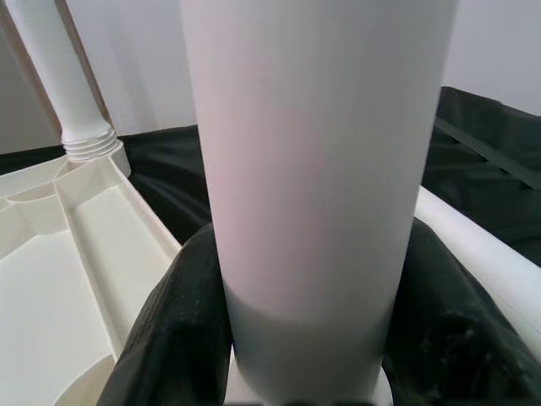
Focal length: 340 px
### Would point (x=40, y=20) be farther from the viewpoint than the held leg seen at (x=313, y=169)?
yes

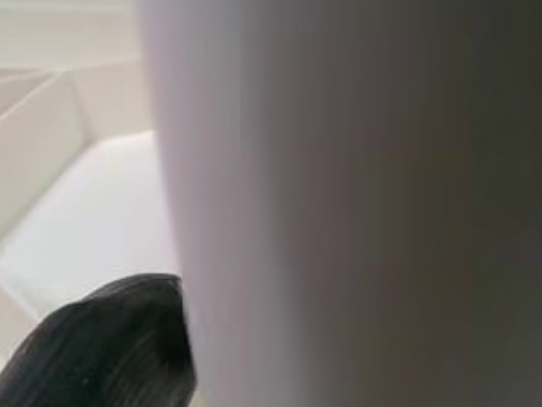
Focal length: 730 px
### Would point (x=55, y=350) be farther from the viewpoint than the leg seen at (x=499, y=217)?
yes

